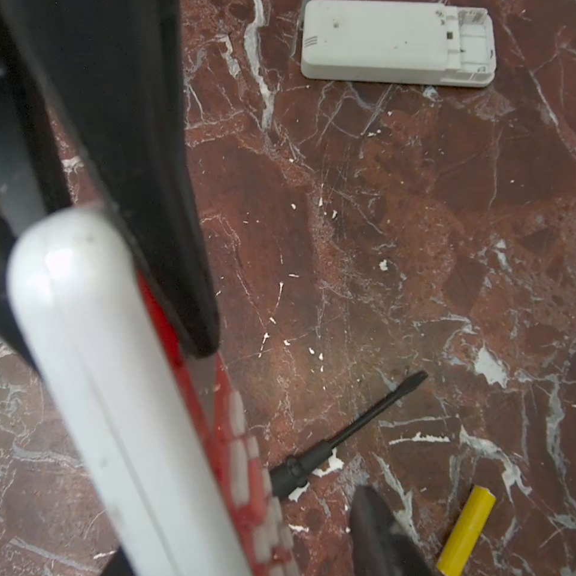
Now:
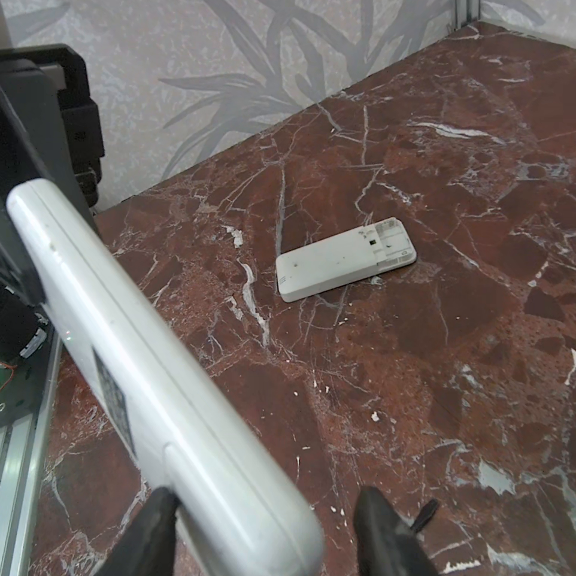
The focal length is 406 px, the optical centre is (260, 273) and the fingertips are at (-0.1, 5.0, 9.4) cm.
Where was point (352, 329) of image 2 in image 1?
[383, 147]
